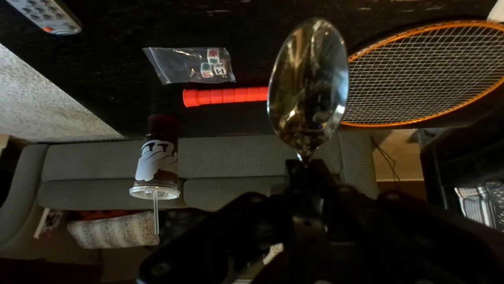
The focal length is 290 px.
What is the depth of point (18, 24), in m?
0.347
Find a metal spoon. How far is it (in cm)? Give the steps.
Location: (309, 82)
Endpoints: (295, 150), (323, 19)
Span in pixels = √((323 - 295)² + (150 - 19)²) = 134 px
Real span ≈ 6.8 cm
Depth = focal length · real span / span in pixels = 290 · 6.8 / 134 = 14.7 cm
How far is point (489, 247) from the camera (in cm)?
9.2
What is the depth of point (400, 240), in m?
0.088
